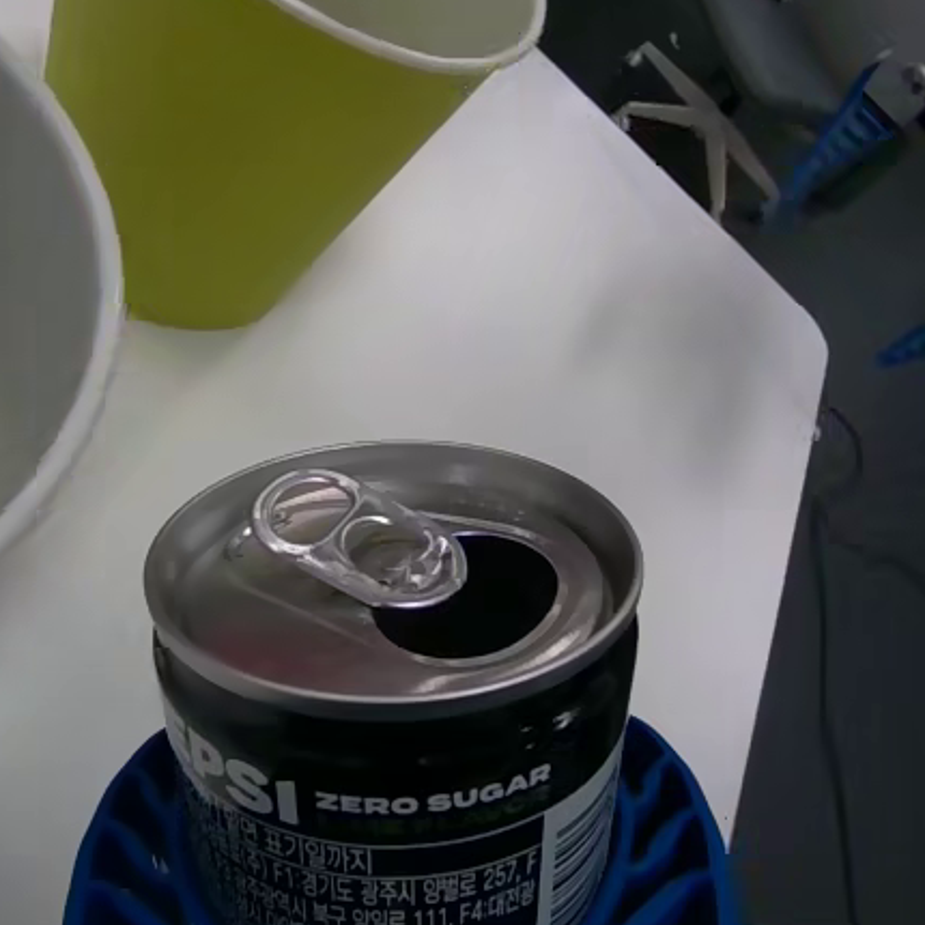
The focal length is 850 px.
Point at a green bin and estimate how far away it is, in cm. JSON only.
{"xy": [246, 100], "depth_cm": 31.8}
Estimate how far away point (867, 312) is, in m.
2.832
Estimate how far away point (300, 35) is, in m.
0.284
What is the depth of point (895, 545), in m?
2.342
